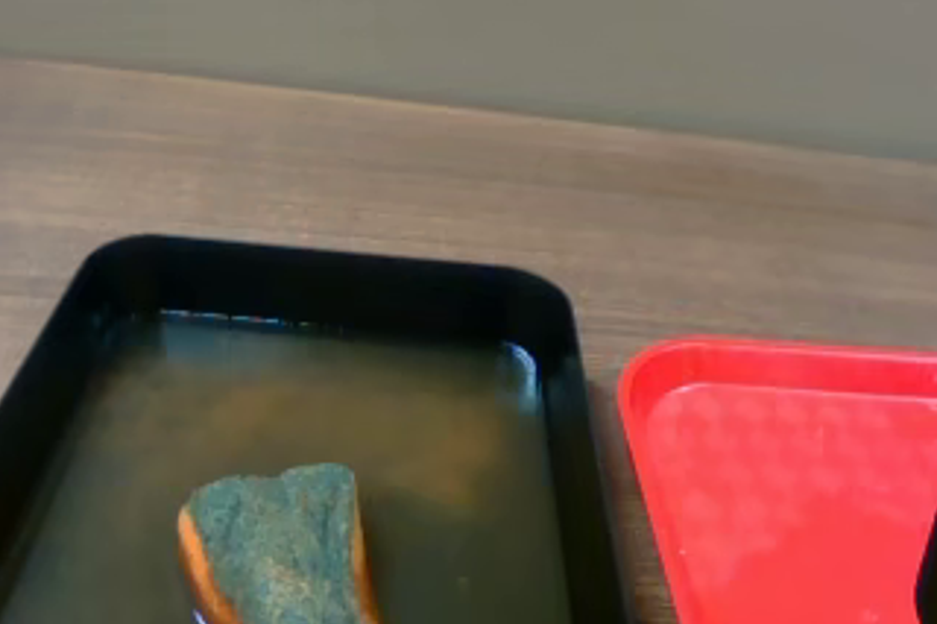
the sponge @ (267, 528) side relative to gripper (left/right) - left
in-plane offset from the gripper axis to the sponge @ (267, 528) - 50 millimetres left; 123 millimetres down
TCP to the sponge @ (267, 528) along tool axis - 131 millimetres
